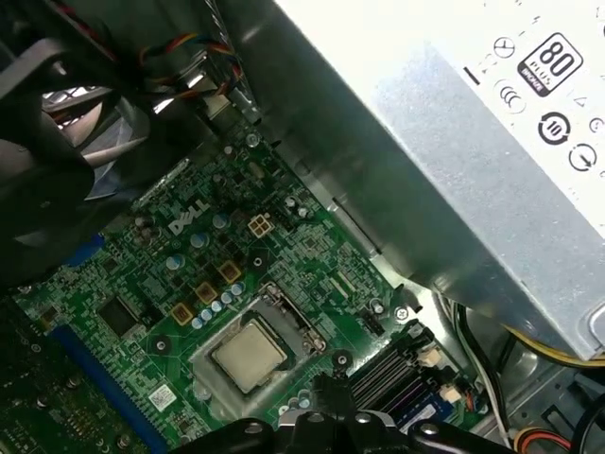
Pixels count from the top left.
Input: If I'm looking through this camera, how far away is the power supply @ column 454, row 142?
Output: about 7.7 centimeters
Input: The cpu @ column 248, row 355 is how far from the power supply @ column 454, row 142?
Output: about 17.4 centimeters
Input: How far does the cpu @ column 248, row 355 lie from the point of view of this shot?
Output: about 21.2 centimeters
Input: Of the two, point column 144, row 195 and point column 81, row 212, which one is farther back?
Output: point column 144, row 195
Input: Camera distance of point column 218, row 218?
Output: about 21.2 centimeters
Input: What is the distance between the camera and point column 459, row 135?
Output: about 7.7 centimeters
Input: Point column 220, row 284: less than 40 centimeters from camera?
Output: yes
